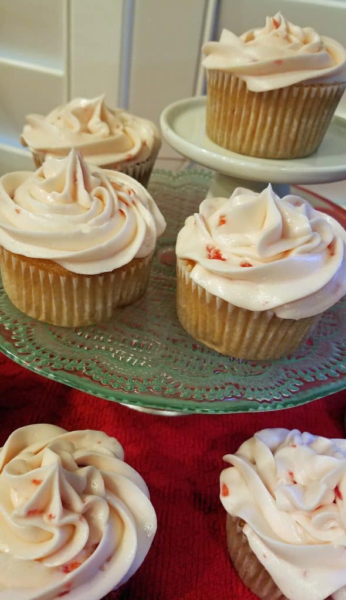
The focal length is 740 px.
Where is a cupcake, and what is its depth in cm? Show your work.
Position in the image: (95, 136)
Edge pixels: (25, 125), (158, 147)
Span in pixels = sqrt((158 - 25)^2 + (147 - 125)^2) = 135 px
Physical span ≈ 7.3 cm
Distance from the camera = focal length * physical span / span in pixels = 740 * 7.3 / 135 = 40.0 cm
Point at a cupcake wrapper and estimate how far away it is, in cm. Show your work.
Position in the image: (236, 323)
Edge pixels: (176, 300), (297, 347)
Span in pixels = sqrt((297 - 176)^2 + (347 - 300)^2) = 130 px
Physical span ≈ 5.5 cm
Distance from the camera = focal length * physical span / span in pixels = 740 * 5.5 / 130 = 31.3 cm
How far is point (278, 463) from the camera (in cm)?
29.6
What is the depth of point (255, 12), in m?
0.44
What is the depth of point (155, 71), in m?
0.48
